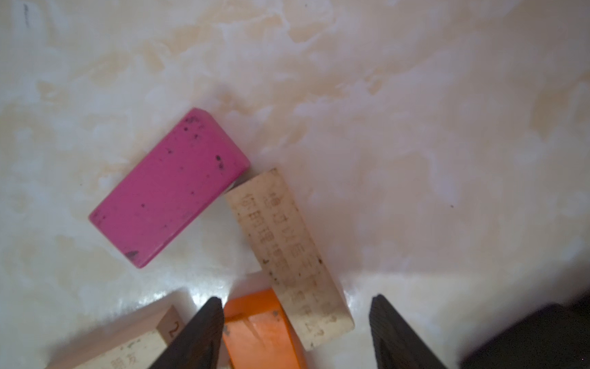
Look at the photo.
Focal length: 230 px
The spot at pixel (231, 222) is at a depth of 0.108 m.
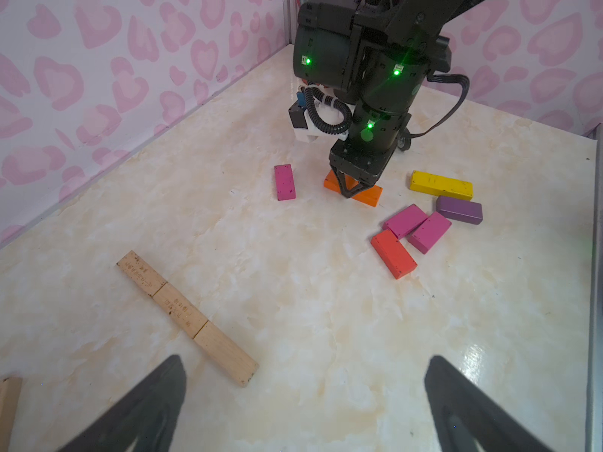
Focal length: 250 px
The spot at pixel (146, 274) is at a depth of 0.328 m.
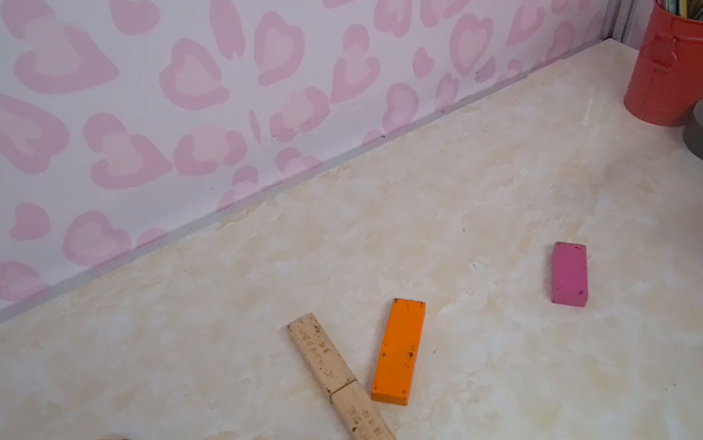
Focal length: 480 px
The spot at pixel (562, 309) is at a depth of 0.403 m.
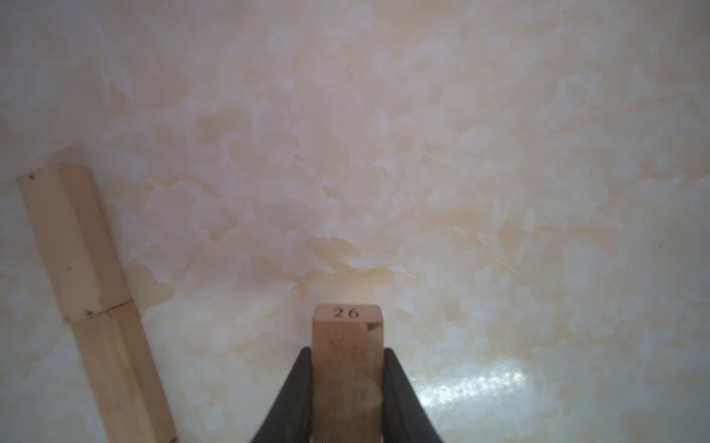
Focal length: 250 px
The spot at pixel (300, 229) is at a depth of 0.138 m.
